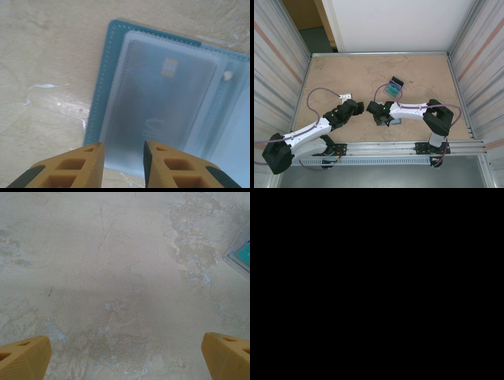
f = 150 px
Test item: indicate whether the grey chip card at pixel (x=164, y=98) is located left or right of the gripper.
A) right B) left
A
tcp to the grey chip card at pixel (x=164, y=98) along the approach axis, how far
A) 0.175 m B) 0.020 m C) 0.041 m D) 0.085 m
B
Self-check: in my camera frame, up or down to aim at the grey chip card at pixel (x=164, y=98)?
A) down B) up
B
